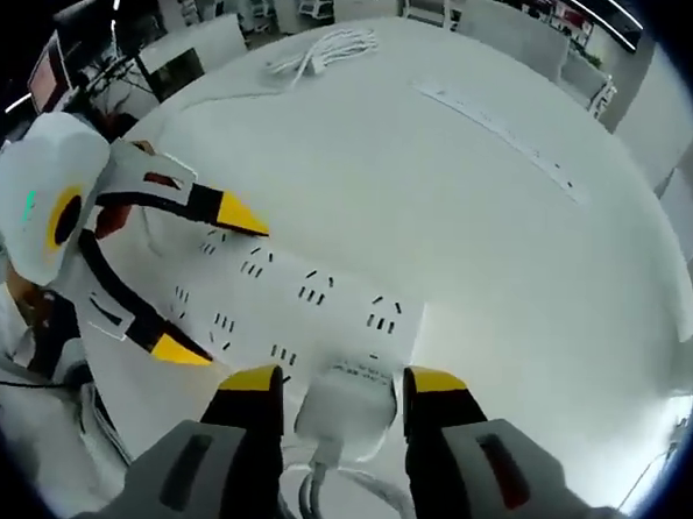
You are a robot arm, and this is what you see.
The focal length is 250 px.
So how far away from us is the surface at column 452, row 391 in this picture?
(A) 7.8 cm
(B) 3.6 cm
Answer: (A) 7.8 cm
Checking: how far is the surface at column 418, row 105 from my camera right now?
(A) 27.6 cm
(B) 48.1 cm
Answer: (A) 27.6 cm
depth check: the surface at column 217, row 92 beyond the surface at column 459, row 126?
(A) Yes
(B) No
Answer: (A) Yes
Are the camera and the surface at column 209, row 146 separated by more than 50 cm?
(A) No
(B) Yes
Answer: (A) No
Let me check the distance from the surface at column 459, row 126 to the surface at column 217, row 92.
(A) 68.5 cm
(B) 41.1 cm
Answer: (B) 41.1 cm
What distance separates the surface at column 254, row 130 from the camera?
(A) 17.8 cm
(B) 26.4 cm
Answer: (B) 26.4 cm
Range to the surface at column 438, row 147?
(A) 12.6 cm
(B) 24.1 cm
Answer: (B) 24.1 cm
